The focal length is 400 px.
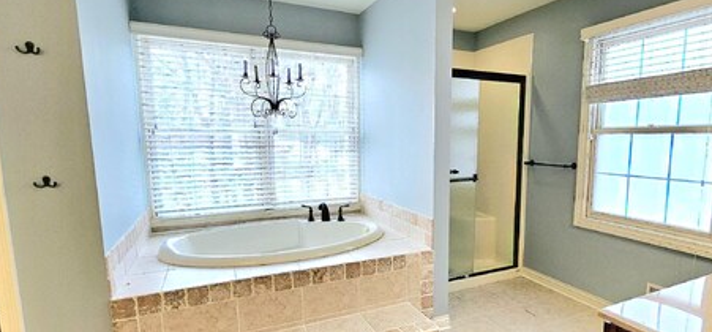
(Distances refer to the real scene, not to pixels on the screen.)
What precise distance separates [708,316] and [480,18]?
3.04 m

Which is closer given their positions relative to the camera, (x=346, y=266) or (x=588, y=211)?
(x=346, y=266)

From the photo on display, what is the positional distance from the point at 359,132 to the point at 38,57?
213 centimetres

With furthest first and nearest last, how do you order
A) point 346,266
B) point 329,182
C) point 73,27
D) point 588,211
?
point 329,182 → point 588,211 → point 346,266 → point 73,27

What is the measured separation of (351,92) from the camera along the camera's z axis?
343 centimetres

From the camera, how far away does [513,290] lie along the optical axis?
3058 mm

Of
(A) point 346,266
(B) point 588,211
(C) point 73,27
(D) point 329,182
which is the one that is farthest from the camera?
(D) point 329,182

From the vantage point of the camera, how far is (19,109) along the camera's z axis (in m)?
1.74

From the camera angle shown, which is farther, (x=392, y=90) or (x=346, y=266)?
(x=392, y=90)

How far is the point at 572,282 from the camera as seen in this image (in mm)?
2837

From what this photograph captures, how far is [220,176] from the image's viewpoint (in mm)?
3145

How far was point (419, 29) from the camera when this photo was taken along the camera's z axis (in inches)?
98.3

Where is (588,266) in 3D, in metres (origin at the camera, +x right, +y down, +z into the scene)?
(1.74, 0.75, 2.71)

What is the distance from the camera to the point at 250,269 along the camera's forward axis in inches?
84.3

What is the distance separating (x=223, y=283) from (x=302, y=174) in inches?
58.3

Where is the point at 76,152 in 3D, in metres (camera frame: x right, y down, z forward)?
(-1.12, -0.05, 1.81)

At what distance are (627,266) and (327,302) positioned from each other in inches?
79.2

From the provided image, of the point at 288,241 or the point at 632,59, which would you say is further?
the point at 288,241

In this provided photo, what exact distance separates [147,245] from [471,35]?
3.30m

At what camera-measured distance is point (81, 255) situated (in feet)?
5.96

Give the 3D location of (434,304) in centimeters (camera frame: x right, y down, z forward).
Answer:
(53, 91, 249)

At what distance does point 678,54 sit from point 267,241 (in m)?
2.99

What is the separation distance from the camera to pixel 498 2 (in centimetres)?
299
